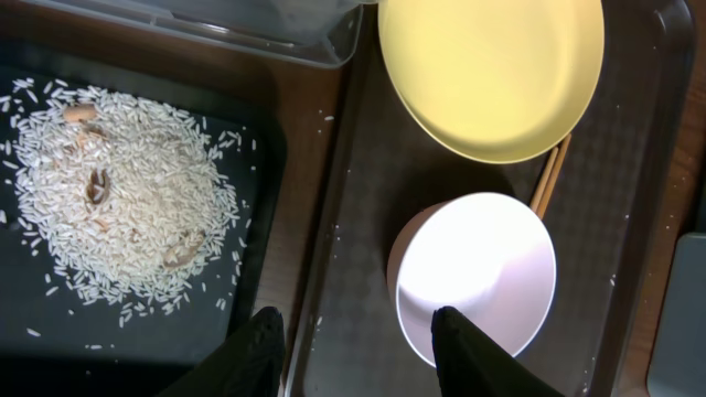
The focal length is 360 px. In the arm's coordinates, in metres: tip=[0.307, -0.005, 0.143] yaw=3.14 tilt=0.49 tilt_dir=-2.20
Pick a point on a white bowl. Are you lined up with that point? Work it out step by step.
White bowl: at (471, 263)
Where the gripper would land: (285, 235)
Error right in the image: about 0.140 m
Error up in the image: about -0.025 m
Image right, in the arm's axes = (cos(yaw), sin(yaw)) = (cos(3.14), sin(3.14)) = (-1.000, 0.002)
Image up, in the arm's axes = (-sin(yaw), cos(yaw)) = (-0.002, -1.000)
Move = error right * image right + error up * image up = 0.140 * (-1.000, 0.002) + (-0.025) * (-0.002, -1.000) = (-0.140, 0.025) m
New position = tip + move = (0.307, -0.005) + (-0.140, 0.025) = (0.167, 0.020) m
Distance to move = sqrt((-0.140)^2 + 0.025^2) = 0.142 m
Lined up (within 0.02 m)? 0.142 >= 0.02, so no
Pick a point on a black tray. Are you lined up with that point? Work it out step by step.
Black tray: at (398, 174)
Where the gripper would land: (285, 235)
Error right in the image: about 0.079 m
Error up in the image: about 0.042 m
Image right, in the arm's axes = (cos(yaw), sin(yaw)) = (cos(3.14), sin(3.14)) = (-1.000, 0.002)
Image up, in the arm's axes = (-sin(yaw), cos(yaw)) = (-0.002, -1.000)
Move = error right * image right + error up * image up = 0.079 * (-1.000, 0.002) + 0.042 * (-0.002, -1.000) = (-0.079, -0.042) m
New position = tip + move = (0.307, -0.005) + (-0.079, -0.042) = (0.228, -0.047) m
Distance to move = sqrt((-0.079)^2 + (-0.042)^2) = 0.089 m
Lined up (within 0.02 m)? 0.089 >= 0.02, so no
